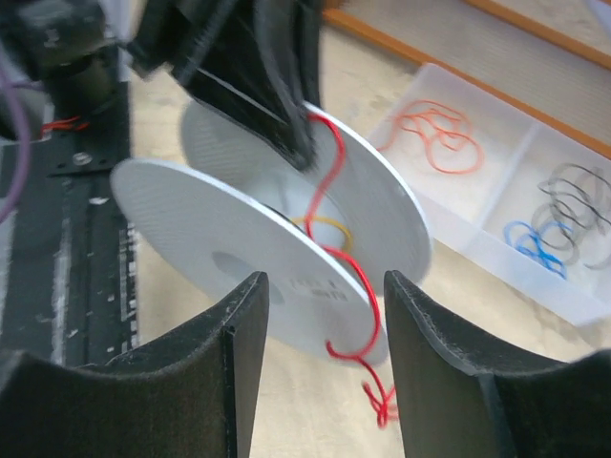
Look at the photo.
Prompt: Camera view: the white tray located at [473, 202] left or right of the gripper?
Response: Right.

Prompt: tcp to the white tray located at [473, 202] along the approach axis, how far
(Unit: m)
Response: 0.241 meters.

